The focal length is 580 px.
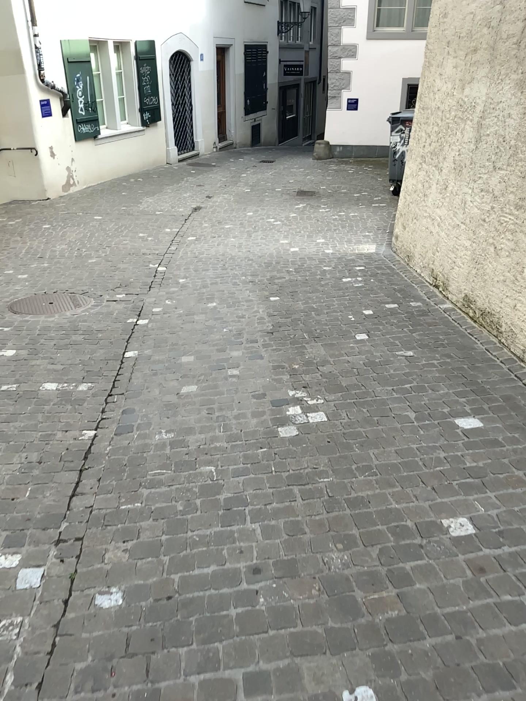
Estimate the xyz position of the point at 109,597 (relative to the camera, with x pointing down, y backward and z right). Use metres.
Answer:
(0.85, -1.94, -0.51)

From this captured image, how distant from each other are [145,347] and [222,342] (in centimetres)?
56

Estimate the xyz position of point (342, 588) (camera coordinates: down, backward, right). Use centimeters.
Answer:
(81, -192, 27)

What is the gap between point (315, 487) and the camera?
2492mm

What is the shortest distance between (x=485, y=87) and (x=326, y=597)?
368 centimetres

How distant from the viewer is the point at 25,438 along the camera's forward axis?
299 cm

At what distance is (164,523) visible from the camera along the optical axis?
231 cm

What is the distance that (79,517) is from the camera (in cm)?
237

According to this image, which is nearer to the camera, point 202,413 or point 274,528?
point 274,528

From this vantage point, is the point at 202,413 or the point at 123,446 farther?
the point at 202,413

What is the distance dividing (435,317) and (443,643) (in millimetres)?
3102

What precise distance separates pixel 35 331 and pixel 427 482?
3315 mm

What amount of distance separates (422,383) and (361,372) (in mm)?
379

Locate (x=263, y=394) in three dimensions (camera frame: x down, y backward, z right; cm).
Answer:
(30, -339, 1)

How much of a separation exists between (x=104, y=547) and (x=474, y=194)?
3538 mm

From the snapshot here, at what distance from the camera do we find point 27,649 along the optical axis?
1755 millimetres

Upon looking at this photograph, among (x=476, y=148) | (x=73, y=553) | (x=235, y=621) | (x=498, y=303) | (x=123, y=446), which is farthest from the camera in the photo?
(x=476, y=148)

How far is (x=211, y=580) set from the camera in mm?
1989

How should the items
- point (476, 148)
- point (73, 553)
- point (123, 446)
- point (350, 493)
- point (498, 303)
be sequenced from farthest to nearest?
point (476, 148) → point (498, 303) → point (123, 446) → point (350, 493) → point (73, 553)

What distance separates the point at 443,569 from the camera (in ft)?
6.53

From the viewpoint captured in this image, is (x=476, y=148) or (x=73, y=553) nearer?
(x=73, y=553)

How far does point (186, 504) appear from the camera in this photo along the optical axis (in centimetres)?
243

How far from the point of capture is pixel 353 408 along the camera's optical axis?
316 centimetres
